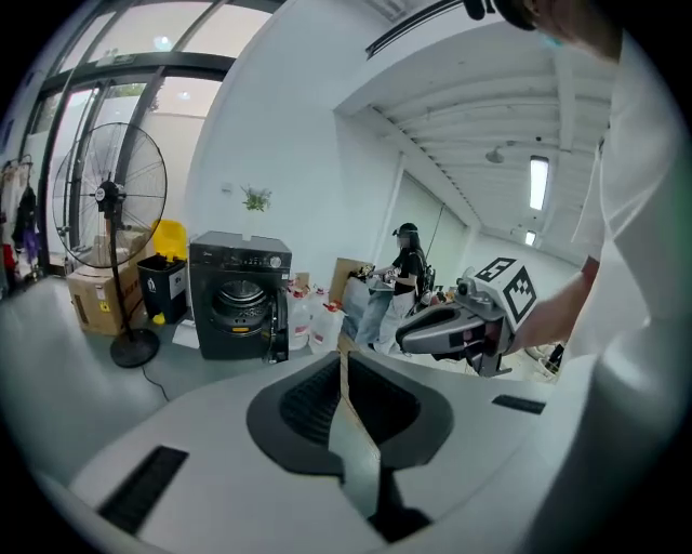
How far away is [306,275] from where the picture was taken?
189.7 centimetres

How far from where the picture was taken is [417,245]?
1521 millimetres

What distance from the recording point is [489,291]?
0.167 meters

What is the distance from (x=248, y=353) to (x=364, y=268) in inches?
69.51

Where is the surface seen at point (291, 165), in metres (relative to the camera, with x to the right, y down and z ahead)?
(-0.560, -1.111, 1.402)

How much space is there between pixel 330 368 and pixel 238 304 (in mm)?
1262

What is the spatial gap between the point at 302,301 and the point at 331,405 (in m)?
1.251

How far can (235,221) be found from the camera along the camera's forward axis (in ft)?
4.334

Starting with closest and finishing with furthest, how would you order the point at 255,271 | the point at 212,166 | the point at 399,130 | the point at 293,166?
the point at 255,271
the point at 212,166
the point at 293,166
the point at 399,130

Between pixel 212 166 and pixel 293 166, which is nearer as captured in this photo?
pixel 212 166

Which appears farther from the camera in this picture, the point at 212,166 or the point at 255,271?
the point at 212,166

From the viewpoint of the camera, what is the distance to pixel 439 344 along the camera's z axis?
0.175 m

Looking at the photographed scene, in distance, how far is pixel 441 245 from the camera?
374.6cm

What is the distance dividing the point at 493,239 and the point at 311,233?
552.9 centimetres

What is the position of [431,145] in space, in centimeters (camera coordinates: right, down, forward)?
(124.7, -192.5, 186.5)

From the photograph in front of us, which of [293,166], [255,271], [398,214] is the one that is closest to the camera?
[255,271]

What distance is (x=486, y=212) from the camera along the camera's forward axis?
3378mm

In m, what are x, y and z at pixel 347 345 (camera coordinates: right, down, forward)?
(0.003, 0.870, 1.931)

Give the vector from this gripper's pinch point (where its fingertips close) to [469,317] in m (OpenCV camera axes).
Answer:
(0.147, 0.000, 0.065)

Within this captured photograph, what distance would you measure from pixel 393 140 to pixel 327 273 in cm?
207.7

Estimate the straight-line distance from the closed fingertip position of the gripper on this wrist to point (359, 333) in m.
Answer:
2.042

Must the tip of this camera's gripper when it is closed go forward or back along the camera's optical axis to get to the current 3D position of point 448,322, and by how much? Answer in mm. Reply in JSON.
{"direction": "forward", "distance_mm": 72}

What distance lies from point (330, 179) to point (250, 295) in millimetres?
1461

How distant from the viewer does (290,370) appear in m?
0.080

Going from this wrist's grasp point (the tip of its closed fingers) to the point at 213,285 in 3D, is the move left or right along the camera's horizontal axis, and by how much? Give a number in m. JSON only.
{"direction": "left", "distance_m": 0.785}

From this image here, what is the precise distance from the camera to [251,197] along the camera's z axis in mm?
907

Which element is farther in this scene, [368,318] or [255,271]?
[368,318]
